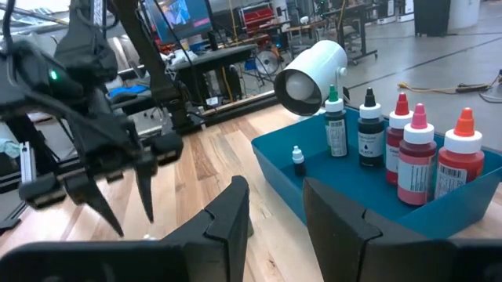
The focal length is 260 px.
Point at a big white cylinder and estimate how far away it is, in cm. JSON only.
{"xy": [311, 74], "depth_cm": 48.4}
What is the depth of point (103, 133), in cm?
30.3
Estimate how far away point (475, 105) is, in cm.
244.5
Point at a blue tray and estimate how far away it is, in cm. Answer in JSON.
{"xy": [440, 218], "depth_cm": 23.9}
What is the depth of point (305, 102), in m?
0.544
